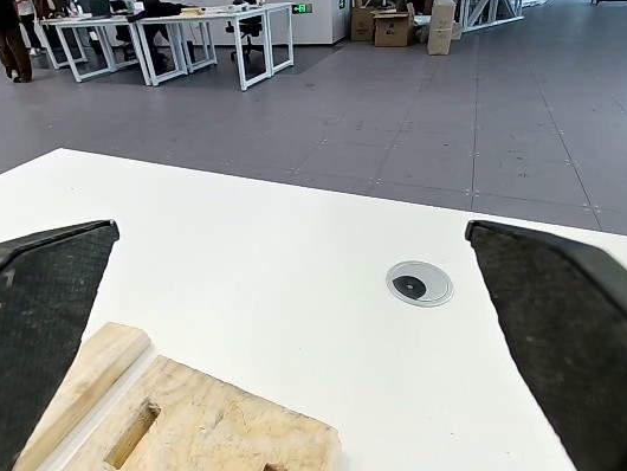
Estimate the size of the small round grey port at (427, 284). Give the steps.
Actual size ≈ 5.6 cm
Edge pixels: (387, 284), (451, 284)
Apparent size = 451 - 387 = 64 px
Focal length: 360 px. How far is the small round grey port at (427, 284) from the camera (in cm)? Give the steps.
Depth = focal length × actual size / apparent size = 360 × 5.6 / 64 = 31.5 cm
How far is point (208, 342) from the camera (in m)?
0.30
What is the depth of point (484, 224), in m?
0.09
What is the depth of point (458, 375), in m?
0.25
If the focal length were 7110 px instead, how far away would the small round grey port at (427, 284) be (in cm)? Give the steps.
Depth = focal length × actual size / apparent size = 7110 × 5.6 / 64 = 622.1 cm
